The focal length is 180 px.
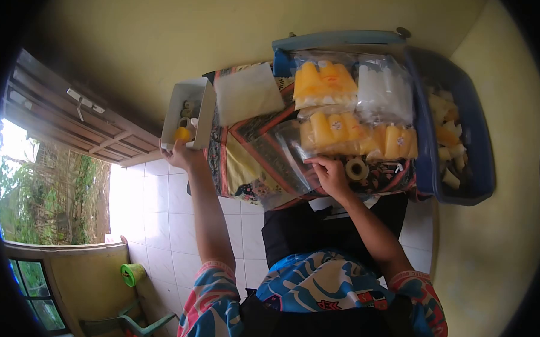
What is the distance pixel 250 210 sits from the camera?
1.17 m

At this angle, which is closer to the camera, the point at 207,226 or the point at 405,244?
the point at 207,226

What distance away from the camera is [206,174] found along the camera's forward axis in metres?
0.42

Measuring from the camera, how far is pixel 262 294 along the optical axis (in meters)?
0.25

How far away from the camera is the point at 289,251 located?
55.0cm

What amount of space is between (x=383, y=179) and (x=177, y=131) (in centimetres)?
57.5

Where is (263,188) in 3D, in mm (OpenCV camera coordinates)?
(-17, 54, 485)

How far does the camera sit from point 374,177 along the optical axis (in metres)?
0.45

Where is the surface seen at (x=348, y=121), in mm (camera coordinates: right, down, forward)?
(202, -121, 433)

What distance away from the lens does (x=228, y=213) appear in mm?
1144

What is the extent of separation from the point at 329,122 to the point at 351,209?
226 mm

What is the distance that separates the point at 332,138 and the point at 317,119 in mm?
63

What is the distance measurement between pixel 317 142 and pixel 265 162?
14.8cm

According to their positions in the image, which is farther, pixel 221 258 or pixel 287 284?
pixel 221 258

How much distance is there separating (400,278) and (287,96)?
1.878 feet

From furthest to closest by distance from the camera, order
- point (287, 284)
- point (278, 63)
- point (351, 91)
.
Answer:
point (278, 63), point (351, 91), point (287, 284)

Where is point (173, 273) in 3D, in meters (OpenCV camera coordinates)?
(-0.777, 0.839, 1.136)

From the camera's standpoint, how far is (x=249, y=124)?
0.53m

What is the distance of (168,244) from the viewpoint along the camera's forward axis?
118.3cm

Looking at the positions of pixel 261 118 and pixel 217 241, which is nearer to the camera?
pixel 217 241

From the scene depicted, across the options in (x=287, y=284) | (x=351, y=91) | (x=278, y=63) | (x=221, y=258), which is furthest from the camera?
(x=278, y=63)

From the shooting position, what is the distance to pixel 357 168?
0.43 metres

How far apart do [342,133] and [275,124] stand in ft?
0.62
